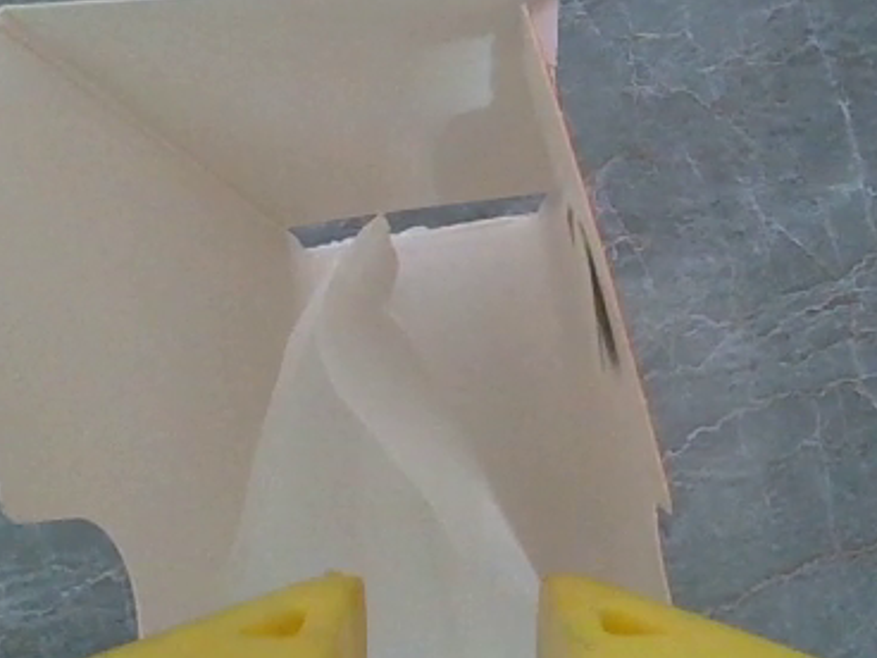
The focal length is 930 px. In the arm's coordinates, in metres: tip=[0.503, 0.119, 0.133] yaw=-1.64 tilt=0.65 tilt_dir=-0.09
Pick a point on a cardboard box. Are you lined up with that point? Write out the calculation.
Cardboard box: pixel (148, 230)
Where the gripper would land if lowered straight down: (447, 536)
Gap right in the image ≈ -0.039 m
Gap up in the image ≈ 0.044 m
Image right, in the arm's axes = (cos(yaw), sin(yaw)) = (cos(-1.64), sin(-1.64)) = (-0.069, -0.998)
Image up, in the arm's axes = (-sin(yaw), cos(yaw)) = (0.998, -0.069)
Move = gap right × image right + gap up × image up = -0.039 × (-0.069, -0.998) + 0.044 × (0.998, -0.069) = (0.047, 0.036) m
New position = tip + move = (0.503, 0.119) + (0.047, 0.036) = (0.550, 0.155) m
Length of the move = √(0.047² + 0.036²) = 0.059 m
Lined up (within 0.02 m)? 0.059 ≥ 0.02, so no
